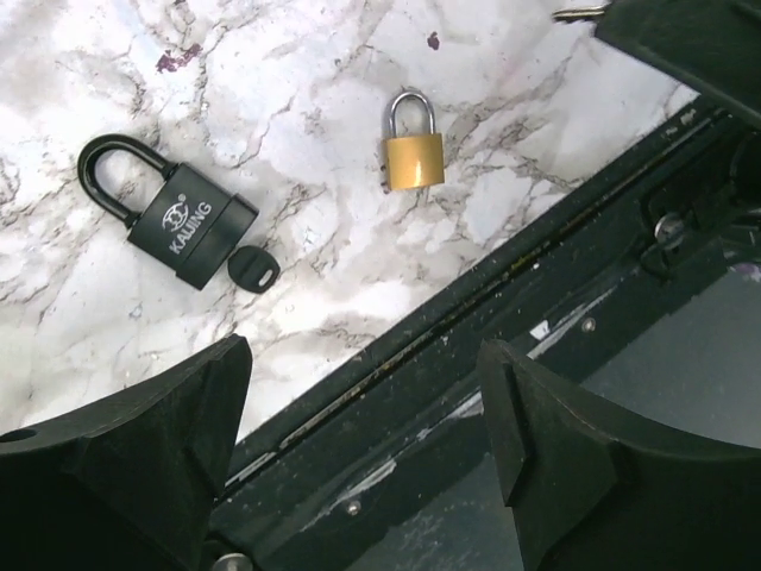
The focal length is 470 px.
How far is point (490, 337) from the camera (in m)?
0.360
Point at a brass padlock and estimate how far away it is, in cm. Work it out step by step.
Position in the image: (413, 157)
Edges: (411, 90), (416, 186)
Apparent size = √((416 − 411)² + (186 − 90)²) = 96 px
Real size ≈ 5.8 cm
Distance from the camera = focal length × real size ÷ apparent size = 470 × 5.8 ÷ 96 = 28.4 cm
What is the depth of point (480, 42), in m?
0.287
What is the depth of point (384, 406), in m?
0.353
